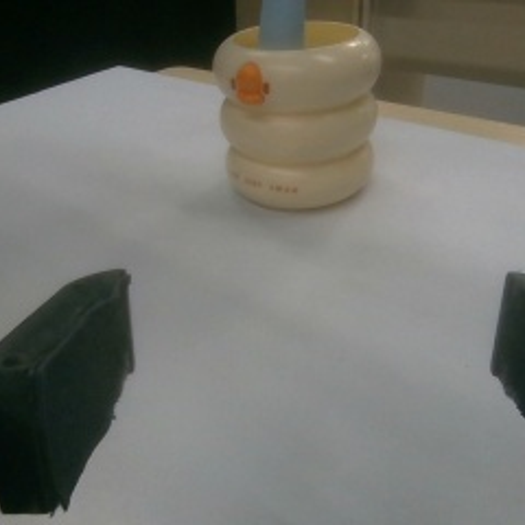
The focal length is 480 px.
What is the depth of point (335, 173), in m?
0.304
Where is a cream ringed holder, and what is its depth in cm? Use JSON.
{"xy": [300, 108], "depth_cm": 27.4}
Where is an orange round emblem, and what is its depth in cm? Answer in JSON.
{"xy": [248, 84], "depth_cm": 26.5}
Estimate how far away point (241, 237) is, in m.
0.297
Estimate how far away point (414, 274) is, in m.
0.261
